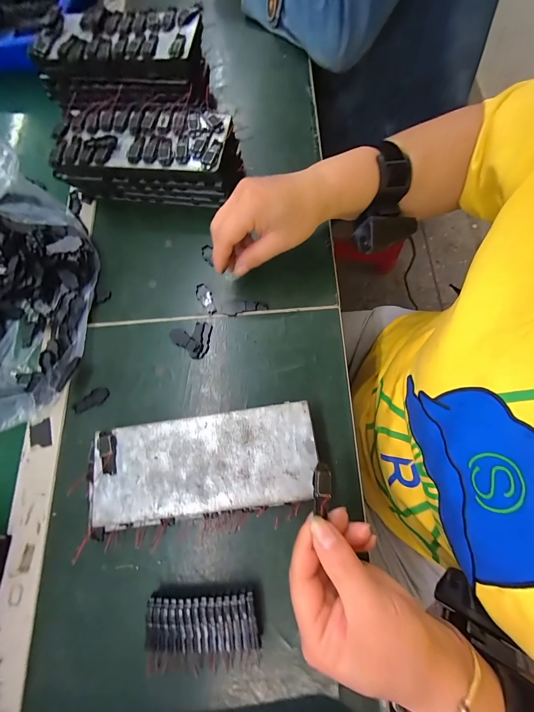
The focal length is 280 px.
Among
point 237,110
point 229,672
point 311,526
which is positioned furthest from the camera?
point 237,110

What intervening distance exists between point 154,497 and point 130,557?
0.228 feet

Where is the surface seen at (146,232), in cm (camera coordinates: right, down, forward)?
(-15.1, -15.5, 35.8)

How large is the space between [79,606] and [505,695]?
321mm

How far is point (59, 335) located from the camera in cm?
31.6

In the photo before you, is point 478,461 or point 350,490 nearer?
point 478,461

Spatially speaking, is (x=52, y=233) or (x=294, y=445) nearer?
(x=294, y=445)

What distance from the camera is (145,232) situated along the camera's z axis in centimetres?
35.8

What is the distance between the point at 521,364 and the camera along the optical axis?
7.37 inches

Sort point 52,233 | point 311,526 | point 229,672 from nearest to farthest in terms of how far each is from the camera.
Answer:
point 311,526, point 229,672, point 52,233

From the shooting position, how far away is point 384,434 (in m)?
0.316

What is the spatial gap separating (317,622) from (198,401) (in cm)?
19.1

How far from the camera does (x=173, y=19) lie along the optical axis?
0.341m

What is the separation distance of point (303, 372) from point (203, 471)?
131 millimetres

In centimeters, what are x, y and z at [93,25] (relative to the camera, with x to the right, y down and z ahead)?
(-21.1, -40.0, 34.5)

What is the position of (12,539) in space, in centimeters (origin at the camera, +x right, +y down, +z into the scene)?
(-23.9, 17.3, 26.8)

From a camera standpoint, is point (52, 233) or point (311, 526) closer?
point (311, 526)

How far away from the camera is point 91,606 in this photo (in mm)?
246

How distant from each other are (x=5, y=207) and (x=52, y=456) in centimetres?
28.1

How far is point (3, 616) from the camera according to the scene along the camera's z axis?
0.252 m

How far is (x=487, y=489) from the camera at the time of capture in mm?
198

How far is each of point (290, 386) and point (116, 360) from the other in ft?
0.633

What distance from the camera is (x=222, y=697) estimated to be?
22.2 cm
